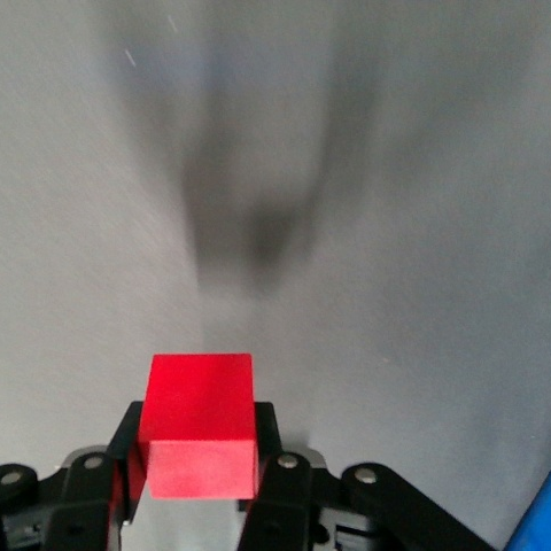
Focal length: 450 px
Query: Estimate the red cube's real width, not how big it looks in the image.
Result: 1.3 inches, roughly.
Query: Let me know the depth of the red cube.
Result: Around 5.2 inches.
